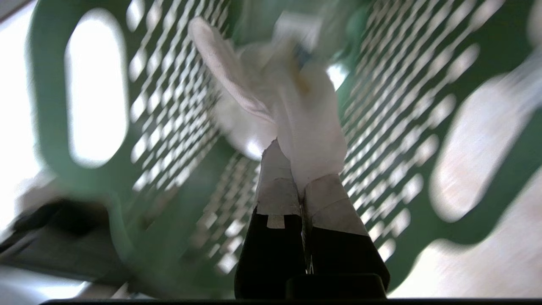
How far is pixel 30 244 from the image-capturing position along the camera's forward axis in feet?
1.317

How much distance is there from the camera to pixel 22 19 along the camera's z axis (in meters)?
0.479

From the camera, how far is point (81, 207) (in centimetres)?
62.2

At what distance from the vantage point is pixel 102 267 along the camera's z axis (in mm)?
423

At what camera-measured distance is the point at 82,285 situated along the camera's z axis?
385 millimetres

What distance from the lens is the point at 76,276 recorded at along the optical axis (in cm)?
39.2

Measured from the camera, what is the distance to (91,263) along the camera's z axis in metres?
0.421

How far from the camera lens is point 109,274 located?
41.5 centimetres
